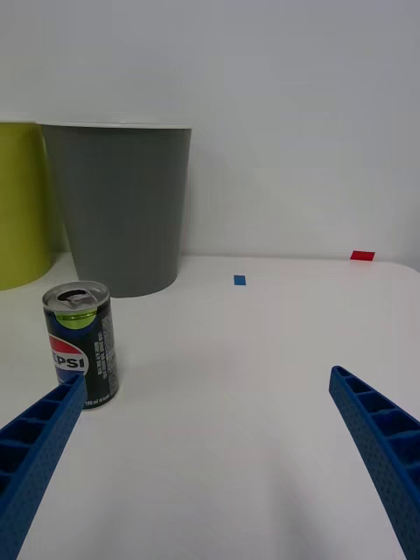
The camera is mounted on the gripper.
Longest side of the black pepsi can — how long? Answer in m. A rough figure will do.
0.11
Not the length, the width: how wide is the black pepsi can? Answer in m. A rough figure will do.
0.05
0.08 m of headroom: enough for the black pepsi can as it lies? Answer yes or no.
No.
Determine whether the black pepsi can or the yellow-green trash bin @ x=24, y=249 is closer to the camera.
black pepsi can
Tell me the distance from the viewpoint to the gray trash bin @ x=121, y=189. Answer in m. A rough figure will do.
0.41
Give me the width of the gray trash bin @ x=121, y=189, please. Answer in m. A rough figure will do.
0.16
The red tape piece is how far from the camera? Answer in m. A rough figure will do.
0.66
